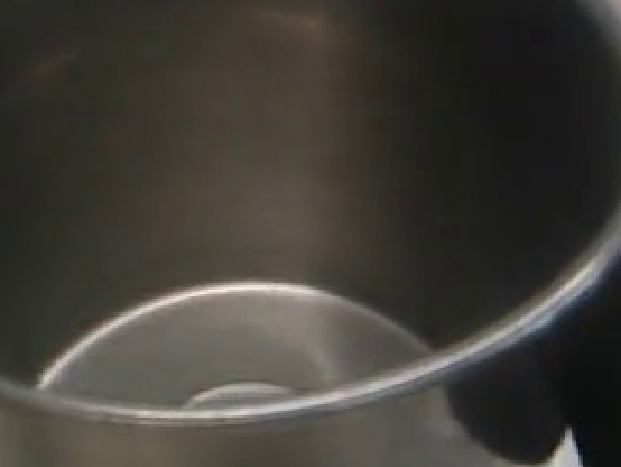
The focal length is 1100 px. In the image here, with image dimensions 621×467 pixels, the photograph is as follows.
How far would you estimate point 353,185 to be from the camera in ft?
0.501

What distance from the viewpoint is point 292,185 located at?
0.156 metres

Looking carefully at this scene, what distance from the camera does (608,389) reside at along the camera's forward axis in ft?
0.372

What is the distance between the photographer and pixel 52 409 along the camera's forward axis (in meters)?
0.082

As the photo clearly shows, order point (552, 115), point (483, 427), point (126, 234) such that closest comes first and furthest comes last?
point (483, 427), point (552, 115), point (126, 234)

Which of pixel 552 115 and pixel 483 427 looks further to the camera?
pixel 552 115

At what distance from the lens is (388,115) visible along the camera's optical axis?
0.464ft

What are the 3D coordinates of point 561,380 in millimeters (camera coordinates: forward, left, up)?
(104, -22, -13)

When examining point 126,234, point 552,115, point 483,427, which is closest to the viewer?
point 483,427

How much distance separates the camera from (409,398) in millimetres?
86

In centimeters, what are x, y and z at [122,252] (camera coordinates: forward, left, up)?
(16.1, 2.7, -0.3)

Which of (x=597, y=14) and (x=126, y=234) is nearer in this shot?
(x=597, y=14)

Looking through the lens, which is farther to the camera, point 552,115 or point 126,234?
point 126,234

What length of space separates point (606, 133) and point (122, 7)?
0.200 feet

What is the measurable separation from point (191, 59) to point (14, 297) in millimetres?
40

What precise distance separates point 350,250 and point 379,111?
0.028 m

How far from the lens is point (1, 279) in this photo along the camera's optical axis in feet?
0.478

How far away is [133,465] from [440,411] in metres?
0.024

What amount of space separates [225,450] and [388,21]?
0.217 ft

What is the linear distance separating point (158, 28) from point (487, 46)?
42 mm

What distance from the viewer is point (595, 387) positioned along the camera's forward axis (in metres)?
0.114

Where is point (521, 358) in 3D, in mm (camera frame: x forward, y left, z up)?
(92, -17, -10)

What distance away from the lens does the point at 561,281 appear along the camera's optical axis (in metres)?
0.094
